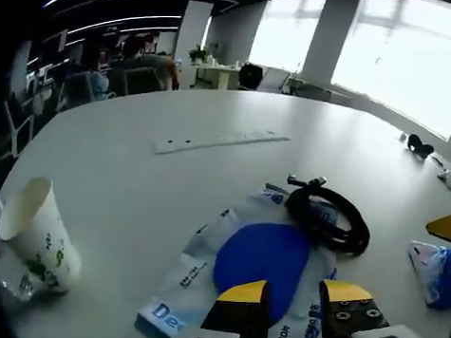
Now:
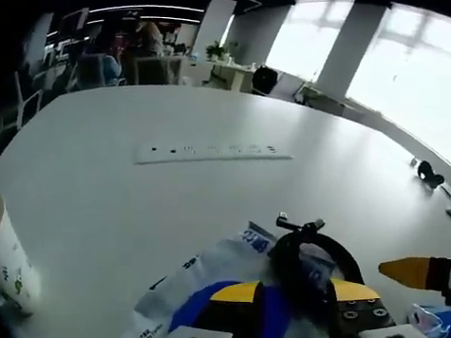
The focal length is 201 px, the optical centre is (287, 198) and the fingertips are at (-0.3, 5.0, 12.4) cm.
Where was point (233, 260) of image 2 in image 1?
[257, 210]
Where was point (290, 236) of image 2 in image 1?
[299, 191]
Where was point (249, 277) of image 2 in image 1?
[273, 220]
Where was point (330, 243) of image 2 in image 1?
[334, 195]
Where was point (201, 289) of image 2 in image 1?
[236, 231]
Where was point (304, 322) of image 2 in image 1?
[321, 250]
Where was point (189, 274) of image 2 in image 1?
[225, 222]
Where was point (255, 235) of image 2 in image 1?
[272, 192]
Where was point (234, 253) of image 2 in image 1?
[258, 205]
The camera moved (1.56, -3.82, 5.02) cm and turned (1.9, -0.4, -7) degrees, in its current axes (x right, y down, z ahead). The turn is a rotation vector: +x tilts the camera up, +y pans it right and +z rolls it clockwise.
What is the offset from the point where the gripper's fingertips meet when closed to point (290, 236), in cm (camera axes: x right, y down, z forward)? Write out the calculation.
In image 1: (299, 191)
Lens distortion: small
Corrected for the turn = (299, 191) rotated by (-1.9, 0.4, 7) degrees = (301, 199)
Shift in y = 199 - 236 = -37 px
Pixels from centre = 199 - 198 = 1 px
Depth = (focal length * move down - pixels from centre * move ahead) / shift = (201 * (-3.82) - 1 * 5.02) / (-37) = (-767.82 - 5.02) / (-37) = -772.84 / (-37) = 20.9 cm
Right of the camera ≈ 0.2 cm
Down from the camera ≈ 4.1 cm
Offset = (right, down, depth) - fingertips = (0.2, 4.1, 20.9) - (-0.3, 5.0, 12.4) = (0.5, -0.9, 8.5) cm
Would the fingertips close on that exact spot? no
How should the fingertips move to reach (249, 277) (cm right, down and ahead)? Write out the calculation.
In image 1: (273, 220)
Lens distortion: too large to triangulate
Depth ≈ 15.9 cm
Right of the camera ≈ -3.3 cm
Down from the camera ≈ 6.8 cm
Offset = (right, down, depth) - fingertips = (-3.3, 6.8, 15.9) - (-0.3, 5.0, 12.4) = (-3.0, 1.8, 3.5) cm
Would the fingertips close on that exact spot? no
